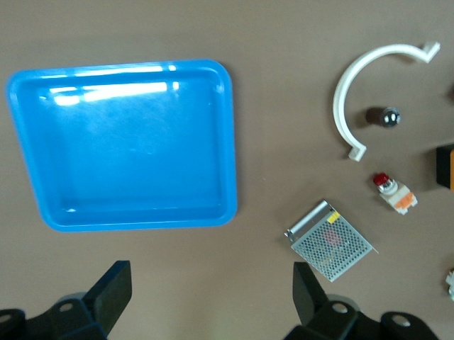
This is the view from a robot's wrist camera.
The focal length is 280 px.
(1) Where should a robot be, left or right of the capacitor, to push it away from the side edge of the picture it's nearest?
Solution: right
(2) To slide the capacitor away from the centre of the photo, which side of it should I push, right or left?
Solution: left
